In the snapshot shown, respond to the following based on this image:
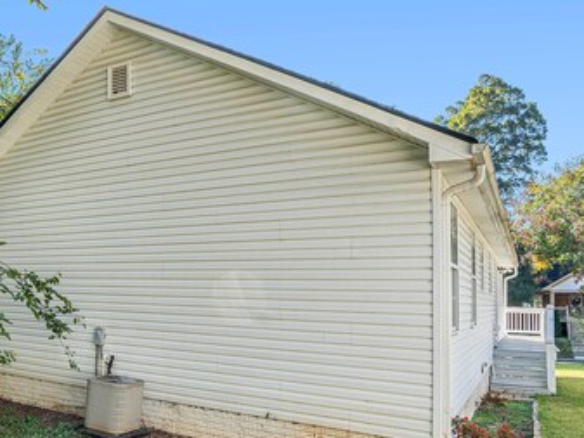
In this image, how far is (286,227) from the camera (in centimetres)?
620

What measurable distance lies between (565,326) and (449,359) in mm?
29488

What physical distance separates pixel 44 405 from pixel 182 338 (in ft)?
9.62

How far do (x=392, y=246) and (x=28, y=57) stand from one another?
37.7 ft

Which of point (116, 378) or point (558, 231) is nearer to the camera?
point (116, 378)

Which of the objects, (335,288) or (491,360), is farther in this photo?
(491,360)

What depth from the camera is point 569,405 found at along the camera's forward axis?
1103cm

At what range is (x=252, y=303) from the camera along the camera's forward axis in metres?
6.24

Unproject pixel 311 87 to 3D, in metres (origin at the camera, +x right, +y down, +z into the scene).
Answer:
(0.16, -1.43, 5.98)

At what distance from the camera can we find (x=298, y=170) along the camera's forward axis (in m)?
6.23

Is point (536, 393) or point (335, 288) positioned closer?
point (335, 288)

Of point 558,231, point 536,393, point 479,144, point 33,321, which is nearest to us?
point 479,144

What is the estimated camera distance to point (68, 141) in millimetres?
7771

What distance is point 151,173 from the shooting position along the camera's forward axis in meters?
7.00

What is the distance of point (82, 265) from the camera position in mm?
7412

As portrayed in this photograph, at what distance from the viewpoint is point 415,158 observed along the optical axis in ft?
18.8

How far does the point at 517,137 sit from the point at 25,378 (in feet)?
143

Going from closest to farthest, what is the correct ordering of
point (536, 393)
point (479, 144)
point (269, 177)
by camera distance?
point (479, 144) < point (269, 177) < point (536, 393)

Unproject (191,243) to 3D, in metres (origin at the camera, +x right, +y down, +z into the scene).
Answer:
(-1.32, 0.32, 6.65)

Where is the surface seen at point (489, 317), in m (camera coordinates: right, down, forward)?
(4.52, 2.37, 13.28)

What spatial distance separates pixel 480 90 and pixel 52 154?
42020 millimetres

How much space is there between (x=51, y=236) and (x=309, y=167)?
4.36 m

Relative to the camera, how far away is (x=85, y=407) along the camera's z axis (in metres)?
6.74
